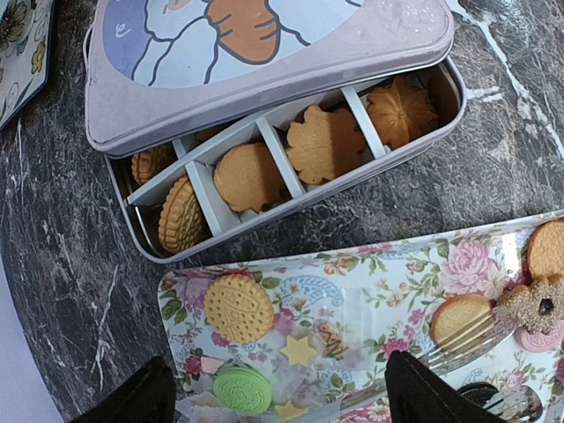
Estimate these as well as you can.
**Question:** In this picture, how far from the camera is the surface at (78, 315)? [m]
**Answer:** 0.259m.

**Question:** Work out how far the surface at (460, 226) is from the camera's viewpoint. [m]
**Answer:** It's 0.156m away.

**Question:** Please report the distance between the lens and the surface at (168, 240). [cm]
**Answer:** It's 15.5cm away.

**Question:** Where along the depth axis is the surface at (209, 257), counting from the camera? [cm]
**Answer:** I'd estimate 20.4cm.

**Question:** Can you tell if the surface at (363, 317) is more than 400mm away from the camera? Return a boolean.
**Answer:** false

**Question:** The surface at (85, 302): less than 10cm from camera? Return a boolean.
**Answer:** false

